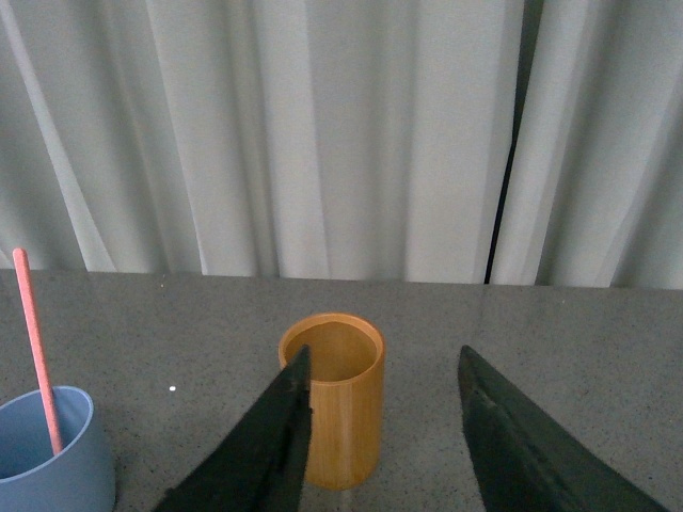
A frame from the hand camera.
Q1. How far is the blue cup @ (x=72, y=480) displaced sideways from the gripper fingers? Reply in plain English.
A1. The sideways correction needed to align the end effector with the blue cup @ (x=72, y=480) is 18.8 cm to the left.

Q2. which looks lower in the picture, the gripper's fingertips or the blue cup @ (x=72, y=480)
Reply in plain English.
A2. The blue cup @ (x=72, y=480) is lower in the picture.

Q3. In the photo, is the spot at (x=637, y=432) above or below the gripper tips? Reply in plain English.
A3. In the photo, the spot at (x=637, y=432) is below the gripper tips.

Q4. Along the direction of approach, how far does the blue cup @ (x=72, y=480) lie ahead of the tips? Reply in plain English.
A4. The remaining forward travel before the fingers are even with the blue cup @ (x=72, y=480) is 9.3 cm.

